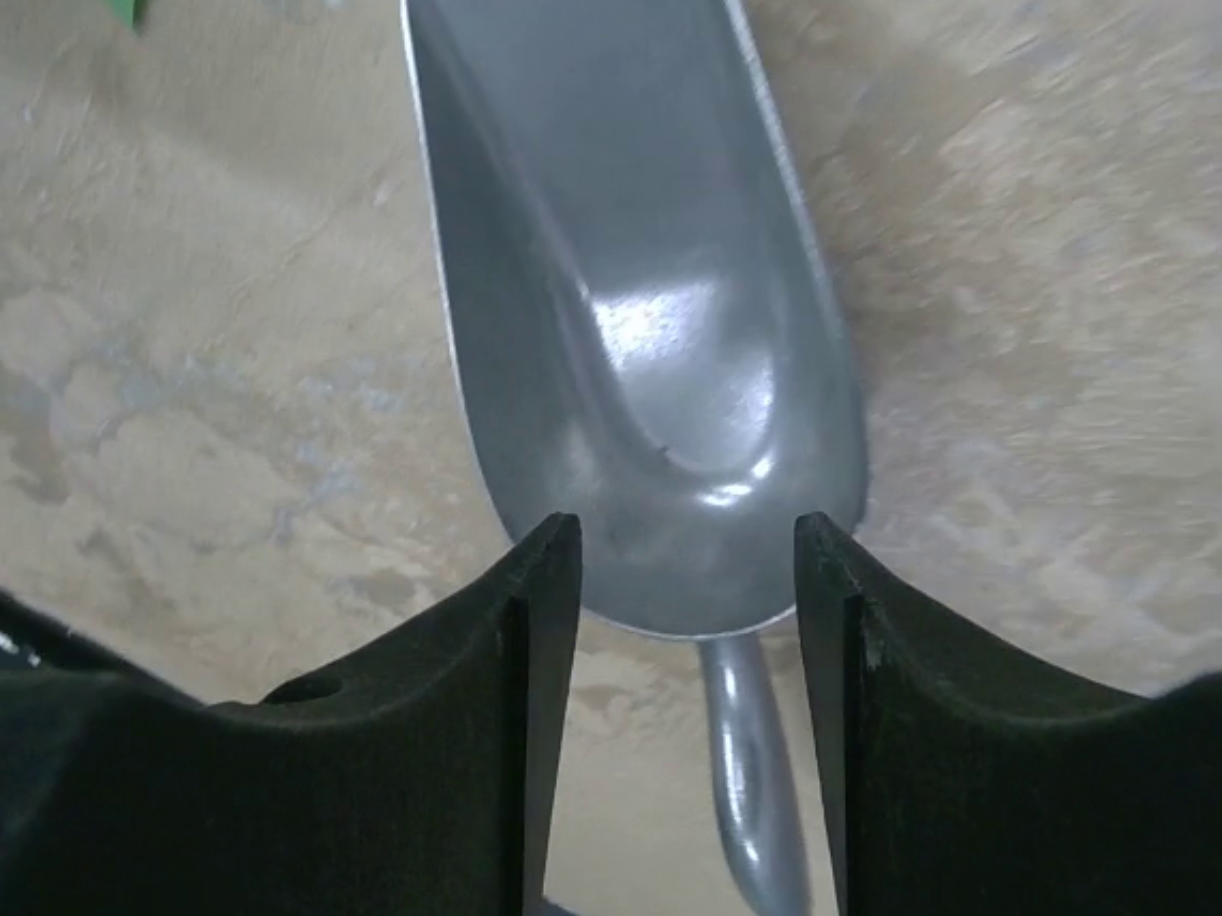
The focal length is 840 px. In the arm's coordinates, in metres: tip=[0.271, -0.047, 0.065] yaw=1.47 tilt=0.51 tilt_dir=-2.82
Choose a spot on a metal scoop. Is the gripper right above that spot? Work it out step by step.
Metal scoop: pixel (651, 352)
Where the gripper would land: (737, 418)
Gap right in the picture: about -0.021 m
Gap up in the picture: about 0.014 m
Picture right, in the arm's axes = (cos(yaw), sin(yaw)) = (cos(1.47), sin(1.47)) = (0.101, 0.995)
Picture up, in the arm's axes = (-sin(yaw), cos(yaw)) = (-0.995, 0.101)
Move = gap right * picture right + gap up * picture up = -0.021 * (0.101, 0.995) + 0.014 * (-0.995, 0.101) = (-0.016, -0.019) m
Target = tip + move = (0.271, -0.047) + (-0.016, -0.019) = (0.255, -0.066) m
Distance to move = sqrt((-0.016)^2 + (-0.019)^2) = 0.025 m
Lined up (within 0.02 m)? 0.025 >= 0.02, so no
